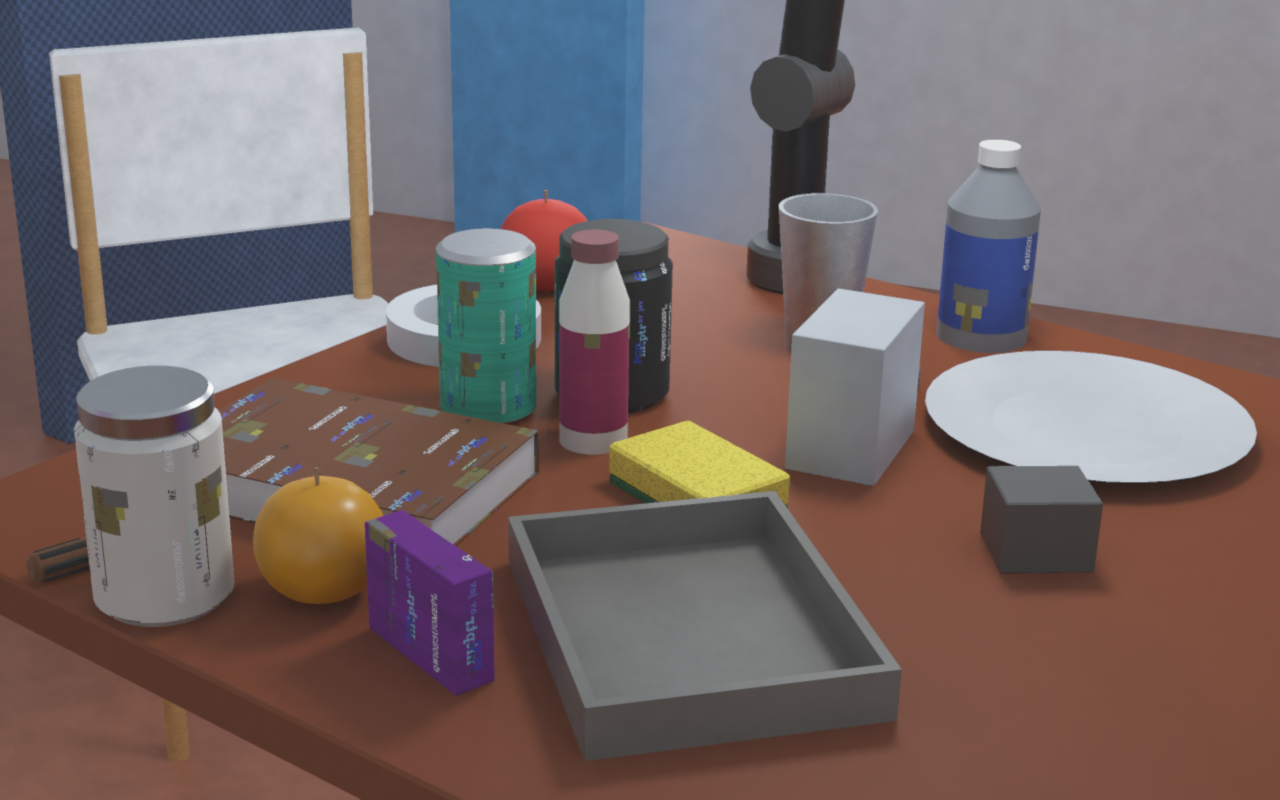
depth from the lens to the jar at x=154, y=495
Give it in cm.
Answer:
95.8 centimetres.
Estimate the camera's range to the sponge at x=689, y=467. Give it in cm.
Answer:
112.7 centimetres.
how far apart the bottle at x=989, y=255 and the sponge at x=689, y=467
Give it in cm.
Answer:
35.2 centimetres.
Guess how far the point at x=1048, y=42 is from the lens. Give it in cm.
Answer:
382.4 centimetres.
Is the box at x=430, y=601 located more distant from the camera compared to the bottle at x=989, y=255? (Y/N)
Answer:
N.
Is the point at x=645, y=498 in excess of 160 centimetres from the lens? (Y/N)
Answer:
N.
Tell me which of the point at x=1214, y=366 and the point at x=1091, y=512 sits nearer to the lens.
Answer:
The point at x=1091, y=512.
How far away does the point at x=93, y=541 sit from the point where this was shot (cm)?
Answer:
98.1 centimetres.
